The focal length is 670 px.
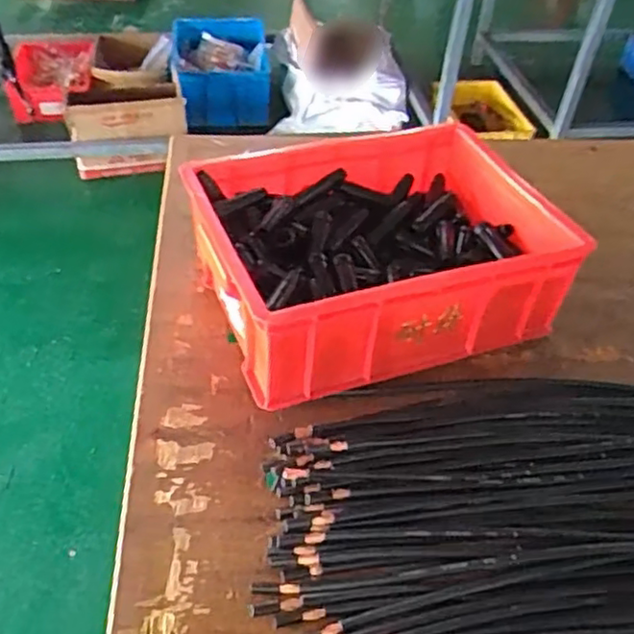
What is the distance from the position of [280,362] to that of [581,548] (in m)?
0.339

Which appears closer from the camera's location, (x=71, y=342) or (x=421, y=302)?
(x=421, y=302)

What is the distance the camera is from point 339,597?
1.922ft

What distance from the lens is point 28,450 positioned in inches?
60.59

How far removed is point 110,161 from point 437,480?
189.2 centimetres

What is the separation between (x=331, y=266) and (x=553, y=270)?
251mm

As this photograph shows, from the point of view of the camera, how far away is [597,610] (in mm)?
581

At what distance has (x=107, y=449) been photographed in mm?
1529

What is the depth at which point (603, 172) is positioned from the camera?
1.102m

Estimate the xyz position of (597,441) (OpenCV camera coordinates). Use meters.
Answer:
(0.297, 0.131, 0.705)

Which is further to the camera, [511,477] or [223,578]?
[511,477]

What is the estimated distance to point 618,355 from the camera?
817 millimetres

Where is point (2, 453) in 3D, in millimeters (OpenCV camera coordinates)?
(-725, 316, 1539)

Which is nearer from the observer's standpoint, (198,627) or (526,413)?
(198,627)

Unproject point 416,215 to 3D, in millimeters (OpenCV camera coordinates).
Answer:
(131, -133, 878)

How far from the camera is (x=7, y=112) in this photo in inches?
101.52

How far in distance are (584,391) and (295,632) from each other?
1.368 feet

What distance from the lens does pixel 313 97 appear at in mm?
2512

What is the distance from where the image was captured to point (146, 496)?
65.7 centimetres

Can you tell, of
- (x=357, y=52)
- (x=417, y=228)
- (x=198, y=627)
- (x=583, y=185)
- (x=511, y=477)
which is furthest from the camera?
(x=357, y=52)

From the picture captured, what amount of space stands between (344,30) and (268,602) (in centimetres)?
238.6

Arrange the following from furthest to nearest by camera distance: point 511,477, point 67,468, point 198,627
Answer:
point 67,468 > point 511,477 > point 198,627

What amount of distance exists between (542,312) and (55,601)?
3.514ft
